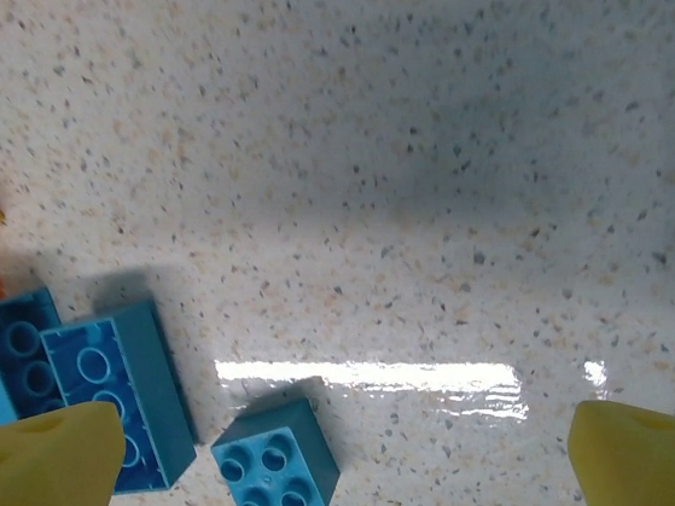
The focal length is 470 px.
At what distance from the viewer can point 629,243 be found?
0.136m

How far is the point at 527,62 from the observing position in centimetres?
13.4

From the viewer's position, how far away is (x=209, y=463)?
184mm

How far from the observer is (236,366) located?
0.570 feet

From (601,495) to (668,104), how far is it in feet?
0.343

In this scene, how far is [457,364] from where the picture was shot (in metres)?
0.155

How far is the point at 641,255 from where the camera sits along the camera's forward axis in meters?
0.136

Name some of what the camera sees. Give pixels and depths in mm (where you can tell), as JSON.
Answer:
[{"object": "small blue brick", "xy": [277, 460], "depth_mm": 155}, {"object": "longer blue brick", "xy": [120, 396]}]

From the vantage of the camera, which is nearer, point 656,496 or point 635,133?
point 656,496

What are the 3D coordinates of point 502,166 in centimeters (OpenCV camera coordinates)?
(4.9, -2.6, 14.0)

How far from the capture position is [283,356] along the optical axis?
6.64 inches

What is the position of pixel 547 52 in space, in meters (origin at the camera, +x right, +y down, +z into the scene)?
(0.059, -0.057, 0.132)

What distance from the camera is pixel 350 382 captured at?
16.4 centimetres

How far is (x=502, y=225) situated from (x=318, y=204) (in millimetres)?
58

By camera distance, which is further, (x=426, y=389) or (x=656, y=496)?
(x=426, y=389)

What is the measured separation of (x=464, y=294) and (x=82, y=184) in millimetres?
143

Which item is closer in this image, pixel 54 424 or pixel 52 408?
pixel 54 424

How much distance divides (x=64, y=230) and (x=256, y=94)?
93 mm
